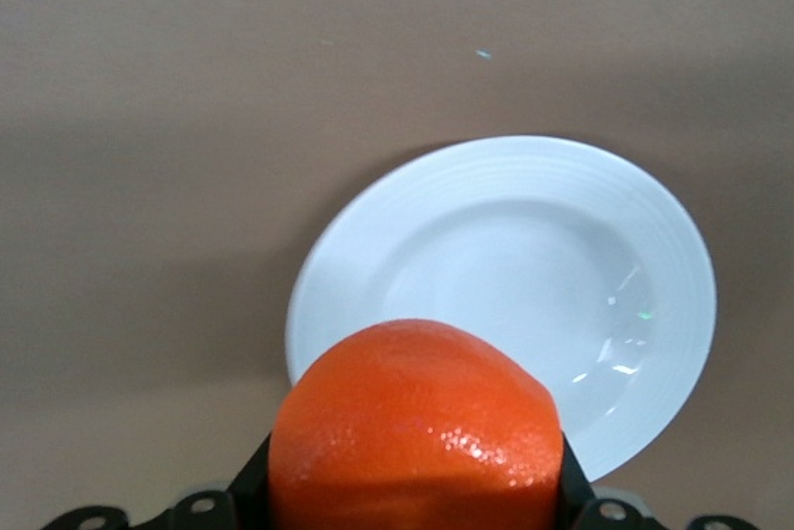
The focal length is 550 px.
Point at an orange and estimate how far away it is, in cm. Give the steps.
Location: (416, 446)
Edge pixels: (270, 456), (561, 456)
Span in pixels = 561 - 270 = 291 px
Real span ≈ 6.9 cm
Depth = focal length * real span / span in pixels = 550 * 6.9 / 291 = 13.0 cm
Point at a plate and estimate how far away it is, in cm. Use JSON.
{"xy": [538, 243], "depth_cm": 28.4}
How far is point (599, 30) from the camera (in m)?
0.25
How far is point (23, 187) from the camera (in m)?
0.26
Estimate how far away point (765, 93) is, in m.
0.27
